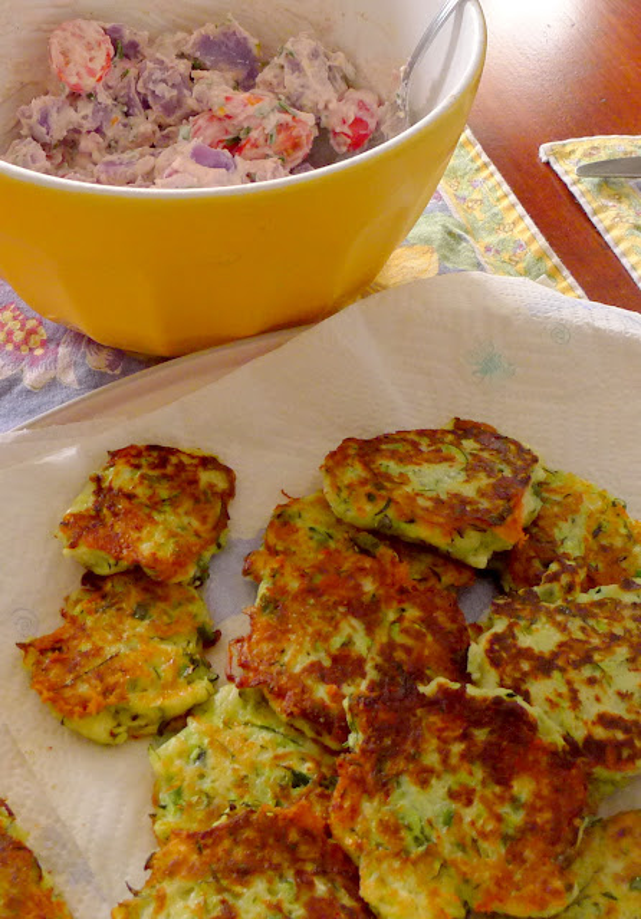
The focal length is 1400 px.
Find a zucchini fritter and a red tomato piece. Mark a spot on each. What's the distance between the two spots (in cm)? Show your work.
Zucchini fritter: at (341, 618), depth ≈ 46.3 cm
Red tomato piece: at (279, 141), depth ≈ 52.1 cm
Difference across the image ≈ 17.3 cm
Depth difference = 52.1 − 46.3 = 5.8 cm
Distance = √(difference across the image² + depth difference²) = √(17.3² + 5.8²) = 18.2 cm
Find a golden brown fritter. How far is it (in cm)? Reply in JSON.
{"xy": [457, 803], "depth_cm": 42.1}
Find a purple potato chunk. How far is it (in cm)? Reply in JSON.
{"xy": [226, 53], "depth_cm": 54.8}
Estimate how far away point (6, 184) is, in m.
0.456
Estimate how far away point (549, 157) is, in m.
0.650
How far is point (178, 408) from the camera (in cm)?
50.7
